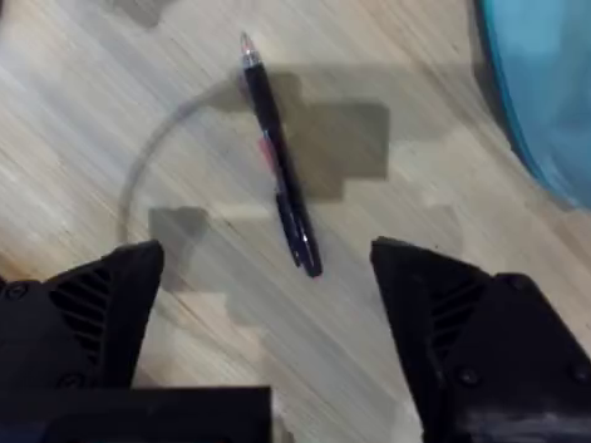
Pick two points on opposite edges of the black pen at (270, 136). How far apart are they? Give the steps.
Actual size ≈ 14.3 cm
Edges: (241, 36), (311, 276)
Apparent size = √((311 − 241)² + (276 − 36)²) = 250 px
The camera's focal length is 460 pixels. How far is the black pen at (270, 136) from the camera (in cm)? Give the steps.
Depth = focal length × actual size ÷ apparent size = 460 × 14.3 ÷ 250 = 26.3 cm
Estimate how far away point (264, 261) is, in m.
0.287
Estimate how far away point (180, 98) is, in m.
0.259
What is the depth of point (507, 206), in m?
0.268
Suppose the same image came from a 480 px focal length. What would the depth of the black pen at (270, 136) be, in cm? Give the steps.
Depth = focal length × actual size ÷ apparent size = 480 × 14.3 ÷ 250 = 27.5 cm
